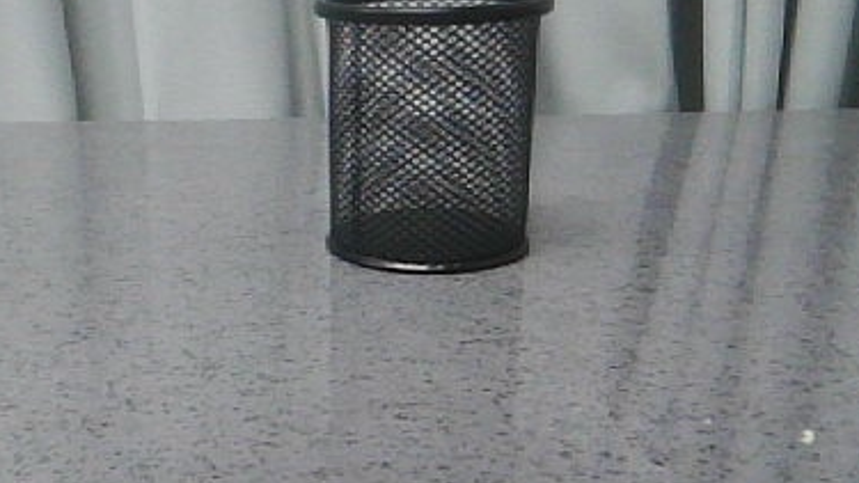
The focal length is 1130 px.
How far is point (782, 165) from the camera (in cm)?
74.8
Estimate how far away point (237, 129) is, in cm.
70.8
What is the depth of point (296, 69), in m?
0.746
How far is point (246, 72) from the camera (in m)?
0.696
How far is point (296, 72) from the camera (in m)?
0.747
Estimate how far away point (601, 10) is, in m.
0.721
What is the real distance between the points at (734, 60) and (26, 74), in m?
0.441
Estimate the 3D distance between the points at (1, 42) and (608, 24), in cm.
38.1
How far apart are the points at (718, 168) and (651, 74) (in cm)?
7.5
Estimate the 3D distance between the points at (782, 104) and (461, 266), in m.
0.426
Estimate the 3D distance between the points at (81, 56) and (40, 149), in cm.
7.5
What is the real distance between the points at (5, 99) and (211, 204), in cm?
14.2
